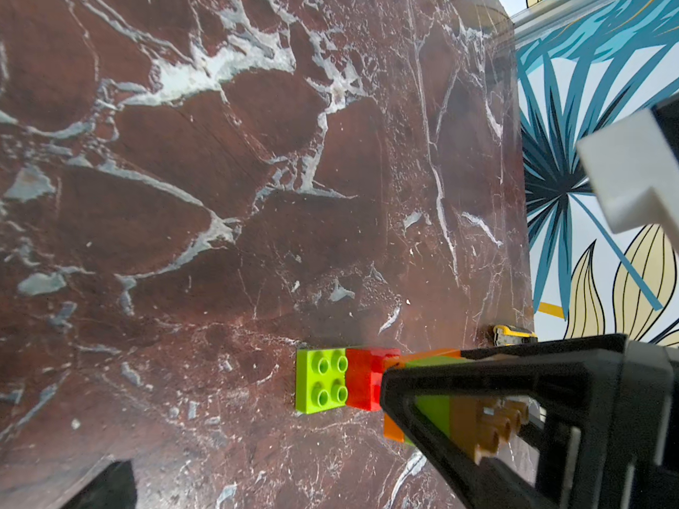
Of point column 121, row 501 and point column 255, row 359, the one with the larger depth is point column 255, row 359.
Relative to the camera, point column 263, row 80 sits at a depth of 20 centimetres.
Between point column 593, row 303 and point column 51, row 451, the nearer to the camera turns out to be point column 51, row 451.
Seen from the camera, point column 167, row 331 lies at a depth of 14 centimetres.
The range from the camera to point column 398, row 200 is 30 centimetres.
